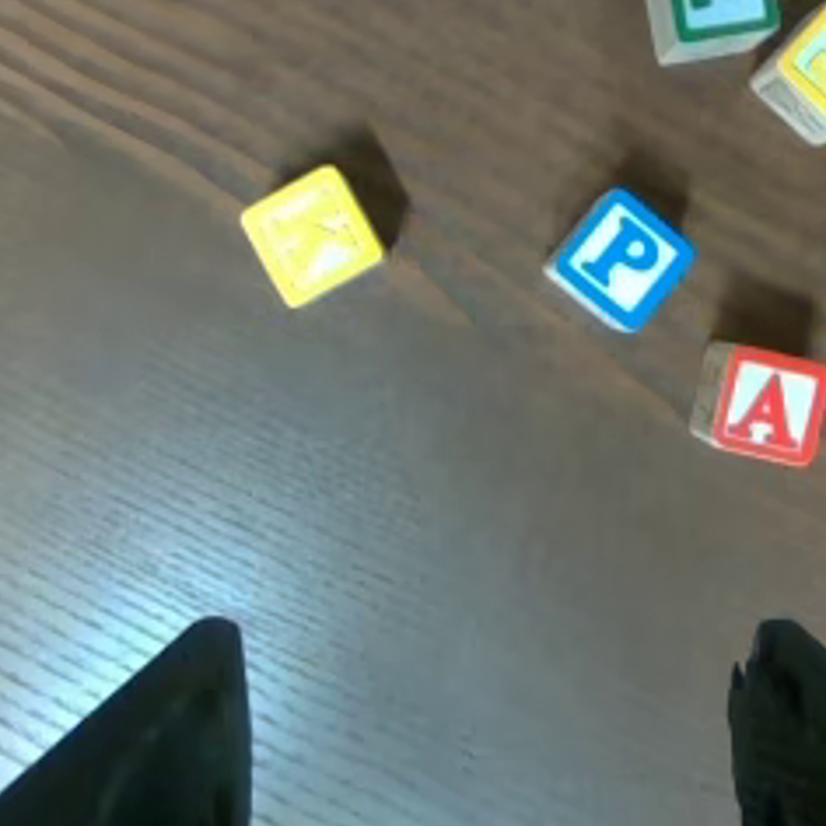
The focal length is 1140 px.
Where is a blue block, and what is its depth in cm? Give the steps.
Pixel: (621, 264)
Opposite edges: (586, 307), (659, 217)
Size in pixels = sqrt((659 - 586)^2 + (307 - 217)^2) = 116 px
Actual size: about 3.2 cm
Depth = focal length * actual size / size in pixels = 1140 * 3.2 / 116 = 31.4 cm
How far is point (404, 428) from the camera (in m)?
0.347
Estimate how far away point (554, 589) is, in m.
0.348
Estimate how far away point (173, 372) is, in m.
0.344
